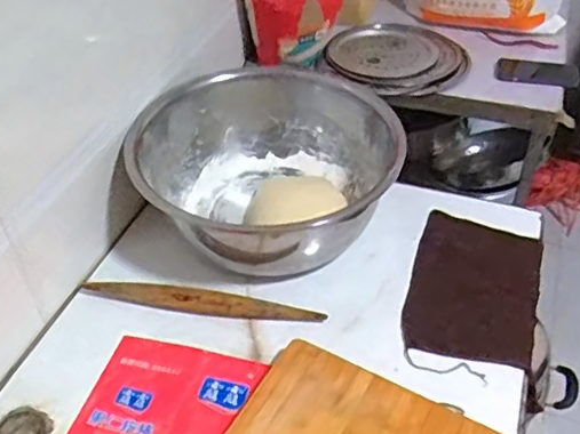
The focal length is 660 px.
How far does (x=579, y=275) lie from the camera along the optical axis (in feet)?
6.744

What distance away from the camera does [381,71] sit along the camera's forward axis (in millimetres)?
1290

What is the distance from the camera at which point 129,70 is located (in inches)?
52.18

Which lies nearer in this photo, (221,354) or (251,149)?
(221,354)

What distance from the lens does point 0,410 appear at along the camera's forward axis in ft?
2.635

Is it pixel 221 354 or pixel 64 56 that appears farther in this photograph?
pixel 64 56

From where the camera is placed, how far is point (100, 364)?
0.831m

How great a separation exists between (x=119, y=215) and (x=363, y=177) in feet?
1.281

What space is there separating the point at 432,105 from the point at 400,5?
41.2 centimetres

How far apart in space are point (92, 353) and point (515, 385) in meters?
0.533

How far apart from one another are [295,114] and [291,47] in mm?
189

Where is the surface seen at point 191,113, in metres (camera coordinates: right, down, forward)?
(-0.164, -0.172, 1.092)

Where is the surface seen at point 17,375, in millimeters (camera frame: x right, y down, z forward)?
(-352, 205, 847)

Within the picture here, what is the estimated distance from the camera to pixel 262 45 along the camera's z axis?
4.427 feet

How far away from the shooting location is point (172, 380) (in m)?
0.810

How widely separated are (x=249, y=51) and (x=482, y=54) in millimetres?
478

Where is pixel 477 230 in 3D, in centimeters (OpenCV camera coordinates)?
(29.1, 2.0, 102.2)

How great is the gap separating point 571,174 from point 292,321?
5.123ft

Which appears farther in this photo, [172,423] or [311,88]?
[311,88]

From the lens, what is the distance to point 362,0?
1.457 meters

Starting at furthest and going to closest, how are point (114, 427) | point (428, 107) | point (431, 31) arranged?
point (431, 31) → point (428, 107) → point (114, 427)

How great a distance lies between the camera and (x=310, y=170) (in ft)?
3.783

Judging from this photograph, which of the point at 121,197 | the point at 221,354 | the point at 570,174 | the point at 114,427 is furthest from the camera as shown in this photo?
the point at 570,174
